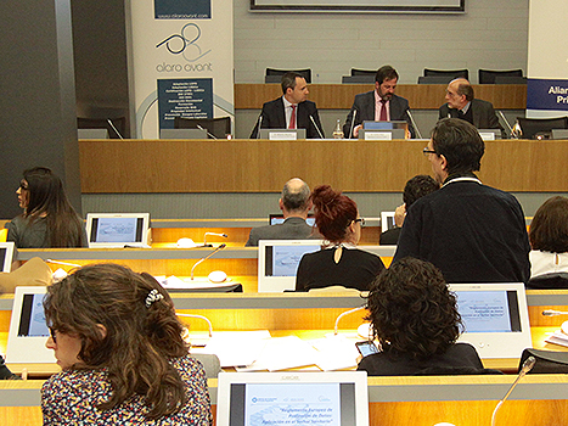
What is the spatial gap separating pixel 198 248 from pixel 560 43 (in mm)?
5176

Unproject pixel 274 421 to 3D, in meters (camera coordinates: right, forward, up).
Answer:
(-0.02, 2.02, -0.53)

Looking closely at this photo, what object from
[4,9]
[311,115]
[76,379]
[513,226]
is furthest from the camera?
[311,115]

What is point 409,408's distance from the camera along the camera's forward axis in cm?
212

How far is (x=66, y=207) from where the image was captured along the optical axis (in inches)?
181

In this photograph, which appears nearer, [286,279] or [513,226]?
[513,226]

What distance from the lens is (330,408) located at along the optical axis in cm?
202

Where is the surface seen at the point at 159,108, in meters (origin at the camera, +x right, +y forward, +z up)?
(-1.31, 8.62, 1.11)

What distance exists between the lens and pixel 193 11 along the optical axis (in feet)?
27.3

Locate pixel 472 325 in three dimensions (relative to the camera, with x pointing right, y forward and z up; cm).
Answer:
(70, 288, -42)

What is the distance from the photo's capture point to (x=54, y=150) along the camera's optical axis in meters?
5.86

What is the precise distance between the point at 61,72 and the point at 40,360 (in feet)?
10.6

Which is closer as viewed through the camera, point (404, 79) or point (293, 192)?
point (293, 192)

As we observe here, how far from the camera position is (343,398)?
2022 mm

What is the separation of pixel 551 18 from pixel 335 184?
3.24m

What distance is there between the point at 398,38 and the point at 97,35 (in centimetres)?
436

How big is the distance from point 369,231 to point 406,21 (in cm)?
626

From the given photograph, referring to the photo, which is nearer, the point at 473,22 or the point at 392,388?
the point at 392,388

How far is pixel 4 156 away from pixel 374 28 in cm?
638

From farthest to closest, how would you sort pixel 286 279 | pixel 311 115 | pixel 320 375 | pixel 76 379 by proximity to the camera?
pixel 311 115 > pixel 286 279 > pixel 320 375 > pixel 76 379

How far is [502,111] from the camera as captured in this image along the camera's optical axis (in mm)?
9215

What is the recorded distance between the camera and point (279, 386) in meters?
2.04

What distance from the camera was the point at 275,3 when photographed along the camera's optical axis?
10.9 meters
